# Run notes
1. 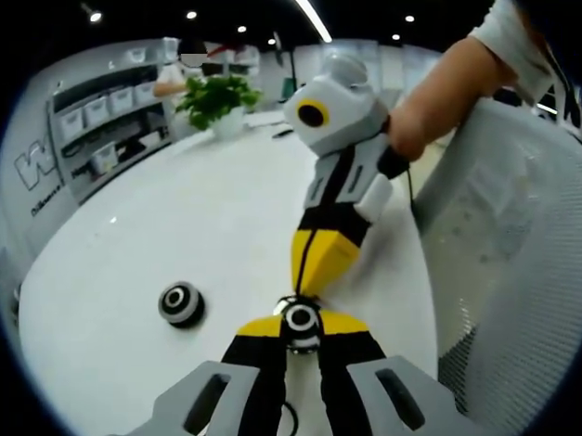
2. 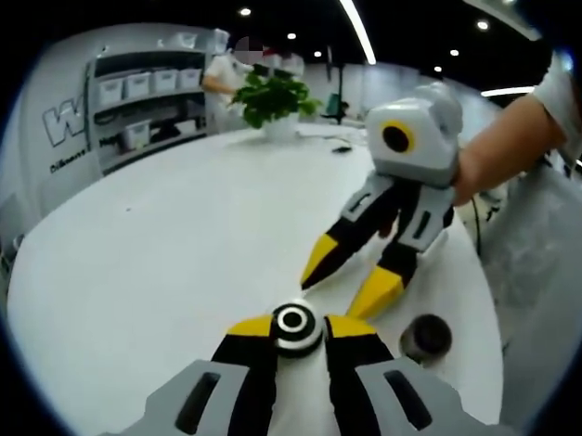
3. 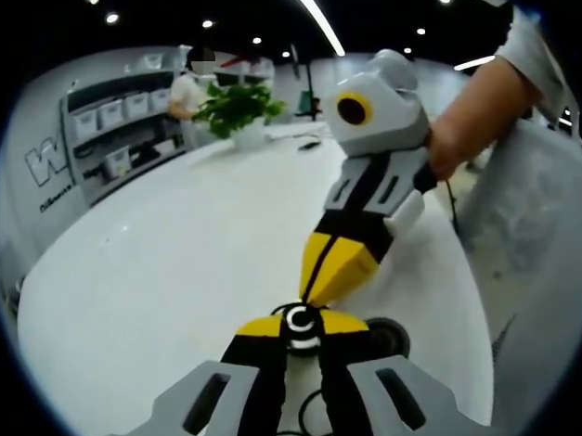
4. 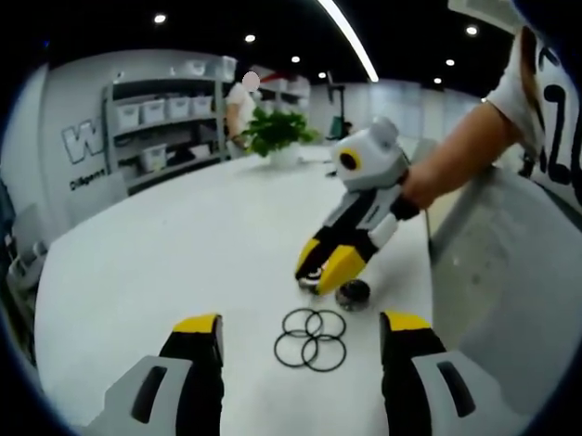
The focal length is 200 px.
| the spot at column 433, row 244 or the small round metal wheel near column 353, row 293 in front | the small round metal wheel near column 353, row 293 |
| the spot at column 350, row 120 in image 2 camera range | 3074 mm |
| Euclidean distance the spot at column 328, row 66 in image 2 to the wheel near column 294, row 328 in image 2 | 2279 mm |
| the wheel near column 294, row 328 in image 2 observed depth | 112 mm |
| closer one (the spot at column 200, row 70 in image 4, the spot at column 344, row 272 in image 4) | the spot at column 344, row 272 in image 4 |
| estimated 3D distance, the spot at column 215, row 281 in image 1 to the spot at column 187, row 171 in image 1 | 406 mm |
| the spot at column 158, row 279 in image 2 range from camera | 164 mm |
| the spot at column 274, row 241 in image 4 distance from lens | 350 mm |
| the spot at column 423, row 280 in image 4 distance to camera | 228 mm |
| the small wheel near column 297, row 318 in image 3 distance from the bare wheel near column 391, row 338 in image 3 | 63 mm |
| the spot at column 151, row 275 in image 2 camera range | 169 mm |
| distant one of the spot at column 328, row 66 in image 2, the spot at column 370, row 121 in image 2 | the spot at column 328, row 66 in image 2 |
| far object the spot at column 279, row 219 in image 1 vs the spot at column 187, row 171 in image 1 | the spot at column 187, row 171 in image 1 |
